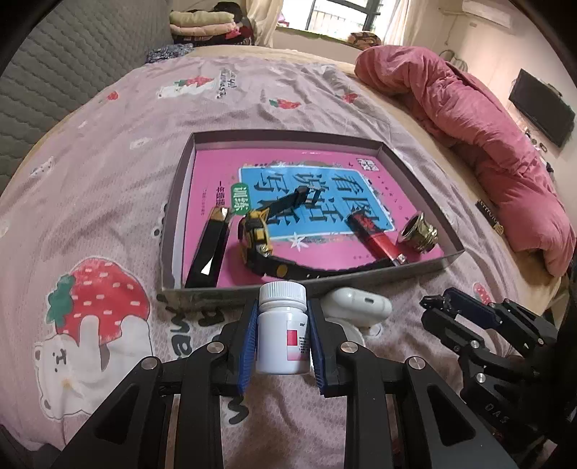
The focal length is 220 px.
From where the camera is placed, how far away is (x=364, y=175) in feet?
0.964

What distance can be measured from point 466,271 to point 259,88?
0.566 metres

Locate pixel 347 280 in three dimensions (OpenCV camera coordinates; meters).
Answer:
(0.047, 0.025, 0.160)

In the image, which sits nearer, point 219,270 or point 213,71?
point 219,270

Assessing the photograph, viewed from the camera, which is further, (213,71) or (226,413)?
(213,71)

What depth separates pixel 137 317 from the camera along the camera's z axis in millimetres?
140

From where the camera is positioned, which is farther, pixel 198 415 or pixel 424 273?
pixel 424 273

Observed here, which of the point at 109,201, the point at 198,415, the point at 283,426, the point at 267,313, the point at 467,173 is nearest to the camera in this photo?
the point at 198,415

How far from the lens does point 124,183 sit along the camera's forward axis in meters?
0.210

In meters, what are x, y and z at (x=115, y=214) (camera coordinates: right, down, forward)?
(-0.180, -0.035, 0.185)

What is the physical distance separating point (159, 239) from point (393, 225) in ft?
0.833

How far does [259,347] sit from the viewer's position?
94 millimetres

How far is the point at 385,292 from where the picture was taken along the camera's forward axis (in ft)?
0.651

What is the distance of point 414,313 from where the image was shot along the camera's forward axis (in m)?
0.190

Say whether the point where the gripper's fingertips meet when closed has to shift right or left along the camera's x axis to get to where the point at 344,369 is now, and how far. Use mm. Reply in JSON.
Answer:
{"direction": "right", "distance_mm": 21}

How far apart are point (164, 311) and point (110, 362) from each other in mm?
65

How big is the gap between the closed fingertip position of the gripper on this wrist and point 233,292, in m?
0.035

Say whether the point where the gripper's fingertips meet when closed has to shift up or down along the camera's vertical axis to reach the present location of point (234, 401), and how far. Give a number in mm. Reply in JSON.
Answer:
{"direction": "down", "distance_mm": 73}

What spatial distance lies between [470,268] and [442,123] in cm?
58.0

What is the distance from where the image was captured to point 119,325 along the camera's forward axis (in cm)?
13.0

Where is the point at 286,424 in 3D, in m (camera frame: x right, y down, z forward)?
(0.001, 0.126, 0.122)

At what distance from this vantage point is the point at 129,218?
190 millimetres

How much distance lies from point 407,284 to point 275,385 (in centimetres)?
16.1

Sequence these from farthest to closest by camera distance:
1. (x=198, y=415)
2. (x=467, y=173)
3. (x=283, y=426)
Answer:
(x=467, y=173), (x=283, y=426), (x=198, y=415)

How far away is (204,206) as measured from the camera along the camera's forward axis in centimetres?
21.4

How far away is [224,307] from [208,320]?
17mm

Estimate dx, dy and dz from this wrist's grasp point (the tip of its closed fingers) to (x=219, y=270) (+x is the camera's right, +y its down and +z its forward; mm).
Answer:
(-49, -17, 33)
